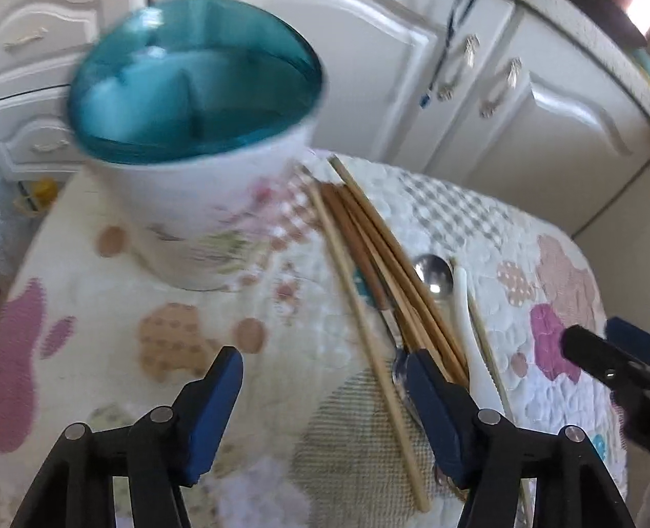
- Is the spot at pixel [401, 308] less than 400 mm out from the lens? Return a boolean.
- True
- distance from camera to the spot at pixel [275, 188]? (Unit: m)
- 0.136 m.
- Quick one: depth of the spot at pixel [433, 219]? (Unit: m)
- 0.267 m.
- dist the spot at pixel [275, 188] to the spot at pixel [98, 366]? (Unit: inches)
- 5.8 in.
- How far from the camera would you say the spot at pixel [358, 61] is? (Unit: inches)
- 13.6 in.
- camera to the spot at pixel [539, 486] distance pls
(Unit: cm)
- 5.5 cm.
